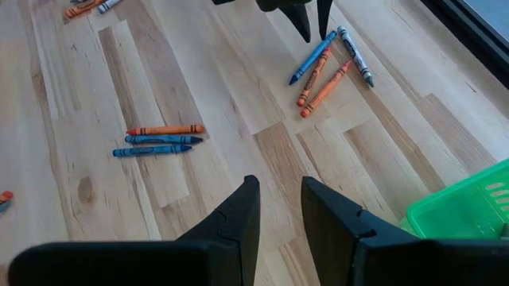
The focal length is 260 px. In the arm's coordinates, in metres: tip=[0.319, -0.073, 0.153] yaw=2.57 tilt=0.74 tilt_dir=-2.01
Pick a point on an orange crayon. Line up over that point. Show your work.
Orange crayon: at (328, 88)
Where the gripper would land: (288, 219)
Gap right in the picture ≈ 0.051 m
Gap up in the picture ≈ 0.145 m
Picture right, in the arm's axes = (cos(yaw), sin(yaw)) = (cos(2.57), sin(2.57)) = (-0.841, 0.541)
Picture up, in the arm's axes = (-sin(yaw), cos(yaw)) = (-0.541, -0.841)
Move = gap right × picture right + gap up × picture up = 0.051 × (-0.841, 0.541) + 0.145 × (-0.541, -0.841) = (-0.121, -0.094) m
New position = tip + move = (0.319, -0.073) + (-0.121, -0.094) = (0.198, -0.167) m
Length of the move = √((-0.121)² + (-0.094)²) = 0.153 m
Lined up before the move (within 0.02 m)? 0.153 ≥ 0.02, so no
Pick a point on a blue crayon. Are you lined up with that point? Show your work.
Blue crayon: at (316, 52)
Where the gripper would land: (288, 219)
Gap right in the picture ≈ 0.042 m
Gap up in the picture ≈ 0.196 m
Picture right, in the arm's axes = (cos(yaw), sin(yaw)) = (cos(2.57), sin(2.57)) = (-0.841, 0.541)
Picture up, in the arm's axes = (-sin(yaw), cos(yaw)) = (-0.541, -0.841)
Move = gap right × picture right + gap up × picture up = 0.042 × (-0.841, 0.541) + 0.196 × (-0.541, -0.841) = (-0.141, -0.142) m
New position = tip + move = (0.319, -0.073) + (-0.141, -0.142) = (0.178, -0.215) m
Length of the move = √((-0.141)² + (-0.142)²) = 0.200 m
Lined up (within 0.02 m)? 0.200 ≥ 0.02, so no
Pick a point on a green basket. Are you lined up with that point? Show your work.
Green basket: at (464, 213)
Where the gripper would land: (288, 219)
Gap right in the picture ≈ 0.168 m
Gap up in the picture ≈ 0.005 m
Picture right, in the arm's axes = (cos(yaw), sin(yaw)) = (cos(2.57), sin(2.57)) = (-0.841, 0.541)
Picture up, in the arm's axes = (-sin(yaw), cos(yaw)) = (-0.541, -0.841)
Move = gap right × picture right + gap up × picture up = 0.168 × (-0.841, 0.541) + 0.005 × (-0.541, -0.841) = (-0.144, 0.087) m
New position = tip + move = (0.319, -0.073) + (-0.144, 0.087) = (0.175, 0.014) m
Length of the move = √((-0.144)² + 0.087²) = 0.168 m
Lined up (within 0.02 m)? 0.168 ≥ 0.02, so no
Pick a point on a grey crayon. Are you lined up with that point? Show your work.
Grey crayon: at (352, 48)
Where the gripper would land: (288, 219)
Gap right in the picture ≈ 0.085 m
Gap up in the picture ≈ 0.197 m
Picture right, in the arm's axes = (cos(yaw), sin(yaw)) = (cos(2.57), sin(2.57)) = (-0.841, 0.541)
Picture up, in the arm's axes = (-sin(yaw), cos(yaw)) = (-0.541, -0.841)
Move = gap right × picture right + gap up × picture up = 0.085 × (-0.841, 0.541) + 0.197 × (-0.541, -0.841) = (-0.178, -0.120) m
New position = tip + move = (0.319, -0.073) + (-0.178, -0.120) = (0.141, -0.193) m
Length of the move = √((-0.178)² + (-0.120)²) = 0.215 m
Lined up (within 0.02 m)? 0.215 ≥ 0.02, so no
